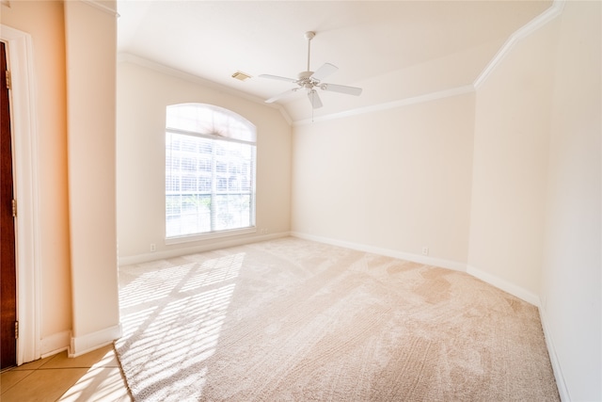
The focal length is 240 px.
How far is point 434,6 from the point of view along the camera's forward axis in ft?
7.77

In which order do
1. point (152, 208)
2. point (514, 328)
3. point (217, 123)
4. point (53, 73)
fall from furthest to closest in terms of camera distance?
point (217, 123)
point (152, 208)
point (514, 328)
point (53, 73)

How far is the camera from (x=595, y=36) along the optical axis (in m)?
1.48

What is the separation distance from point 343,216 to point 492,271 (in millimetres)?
2617

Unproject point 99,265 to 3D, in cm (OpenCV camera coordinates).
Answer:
(-153, 49, 182)

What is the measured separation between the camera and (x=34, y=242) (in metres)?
1.61

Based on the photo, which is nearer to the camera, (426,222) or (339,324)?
(339,324)

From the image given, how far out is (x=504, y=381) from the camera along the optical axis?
62.0 inches

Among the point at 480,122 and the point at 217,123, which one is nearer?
the point at 480,122

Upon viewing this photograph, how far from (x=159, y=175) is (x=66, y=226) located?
7.77ft

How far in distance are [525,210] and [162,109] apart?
5274mm

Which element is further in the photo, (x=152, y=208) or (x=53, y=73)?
(x=152, y=208)

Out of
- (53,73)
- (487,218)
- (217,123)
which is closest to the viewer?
(53,73)

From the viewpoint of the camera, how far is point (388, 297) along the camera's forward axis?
111 inches

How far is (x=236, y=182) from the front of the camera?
201 inches

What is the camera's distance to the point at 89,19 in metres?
1.69

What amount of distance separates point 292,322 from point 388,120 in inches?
150

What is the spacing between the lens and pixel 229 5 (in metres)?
2.45

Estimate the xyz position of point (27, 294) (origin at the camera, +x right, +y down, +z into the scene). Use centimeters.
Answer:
(-183, 62, 160)

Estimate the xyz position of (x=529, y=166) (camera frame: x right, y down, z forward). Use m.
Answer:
(2.63, -0.40, 2.76)

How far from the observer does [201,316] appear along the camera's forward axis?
2311 mm

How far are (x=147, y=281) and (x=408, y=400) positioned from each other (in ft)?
10.2

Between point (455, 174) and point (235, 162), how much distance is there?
4.03 m
